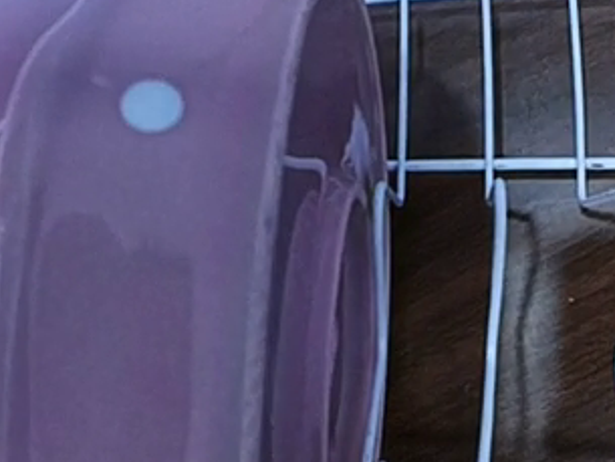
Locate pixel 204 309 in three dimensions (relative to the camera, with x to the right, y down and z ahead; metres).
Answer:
(-0.010, 0.007, 0.063)

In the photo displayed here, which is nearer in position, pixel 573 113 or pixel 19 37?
pixel 19 37

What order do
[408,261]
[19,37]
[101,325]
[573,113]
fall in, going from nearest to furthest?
[101,325] < [19,37] < [573,113] < [408,261]

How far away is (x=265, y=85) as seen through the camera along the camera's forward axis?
7.1 cm

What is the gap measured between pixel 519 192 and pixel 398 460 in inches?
4.14

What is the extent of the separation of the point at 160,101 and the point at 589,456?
205 millimetres

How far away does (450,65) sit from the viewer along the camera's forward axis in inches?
9.65

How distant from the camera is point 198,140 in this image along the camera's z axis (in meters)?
0.067

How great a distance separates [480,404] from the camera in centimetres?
23.1

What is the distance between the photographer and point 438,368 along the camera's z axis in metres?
0.238

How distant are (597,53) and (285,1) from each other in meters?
0.183

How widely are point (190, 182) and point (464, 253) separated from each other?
18.6cm

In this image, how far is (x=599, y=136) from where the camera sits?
0.728 ft

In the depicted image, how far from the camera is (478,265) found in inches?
9.28

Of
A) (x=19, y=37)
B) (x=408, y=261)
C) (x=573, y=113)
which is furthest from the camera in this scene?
(x=408, y=261)

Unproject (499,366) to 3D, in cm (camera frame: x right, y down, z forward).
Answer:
(6.7, 4.7, 23.0)

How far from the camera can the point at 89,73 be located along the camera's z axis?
66 millimetres

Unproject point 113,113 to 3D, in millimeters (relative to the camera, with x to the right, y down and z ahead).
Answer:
(-19, -12, 66)

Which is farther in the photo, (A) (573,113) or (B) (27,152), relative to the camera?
(A) (573,113)

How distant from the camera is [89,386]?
0.199ft

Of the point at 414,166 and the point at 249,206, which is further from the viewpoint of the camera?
the point at 414,166

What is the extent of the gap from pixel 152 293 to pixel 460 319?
0.189 metres

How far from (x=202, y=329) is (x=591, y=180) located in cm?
19.4
